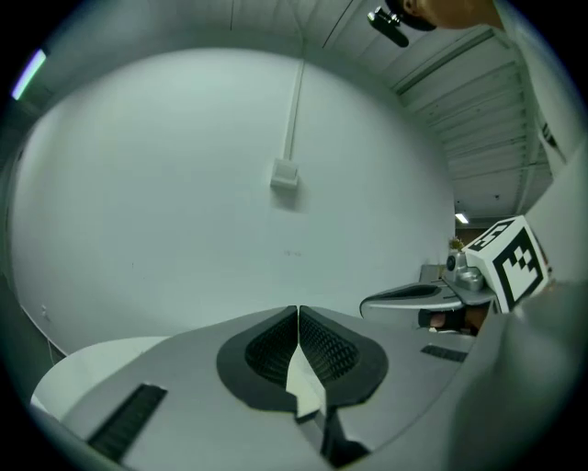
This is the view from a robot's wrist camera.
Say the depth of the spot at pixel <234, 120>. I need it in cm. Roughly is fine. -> It's roughly 40 centimetres from the lens.
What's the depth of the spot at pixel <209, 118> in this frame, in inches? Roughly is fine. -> It's about 14 inches away.
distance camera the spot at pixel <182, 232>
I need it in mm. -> 365 millimetres, roughly.
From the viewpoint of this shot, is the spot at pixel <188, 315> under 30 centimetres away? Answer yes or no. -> no
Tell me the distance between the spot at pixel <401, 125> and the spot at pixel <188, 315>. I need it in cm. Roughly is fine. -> My estimate is 160 centimetres.
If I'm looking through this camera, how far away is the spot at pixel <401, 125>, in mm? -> It's about 705 millimetres away.
